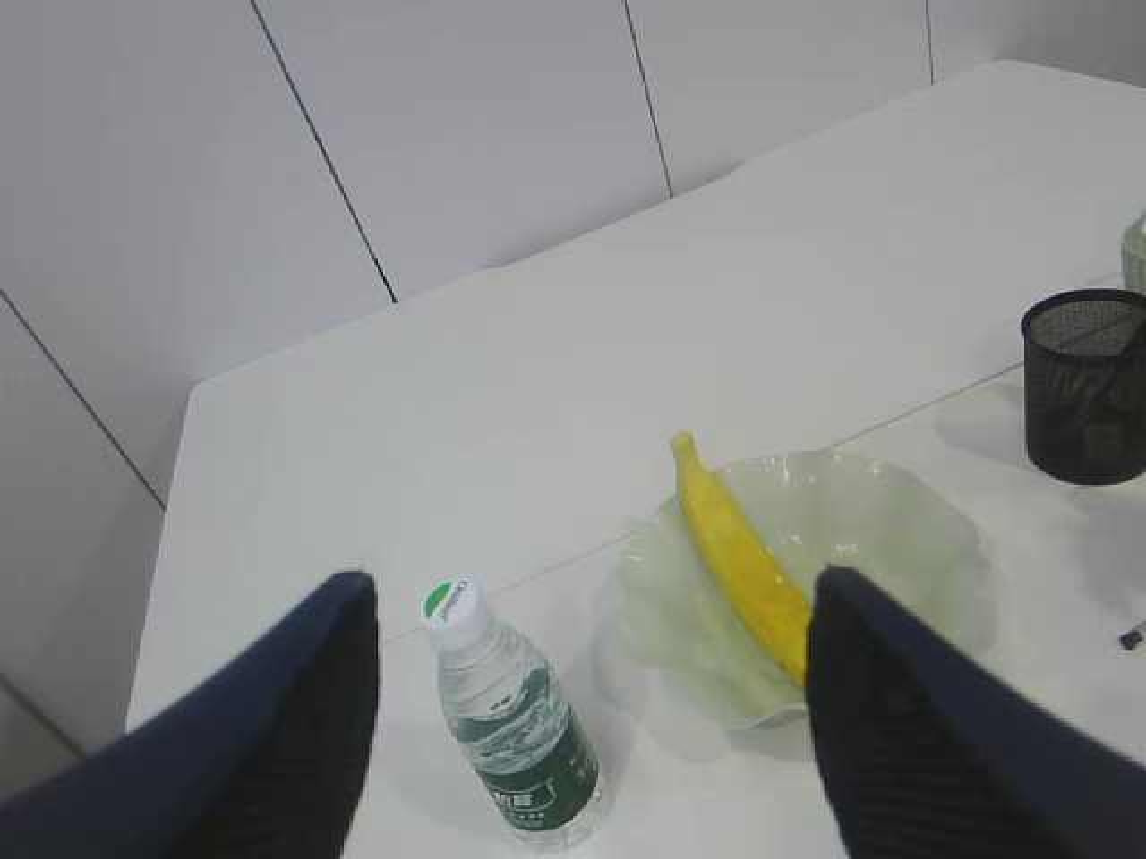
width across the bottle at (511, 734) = 5.8 cm
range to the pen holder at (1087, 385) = 54.3 cm
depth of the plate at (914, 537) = 54.5 cm
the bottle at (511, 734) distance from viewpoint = 42.9 cm
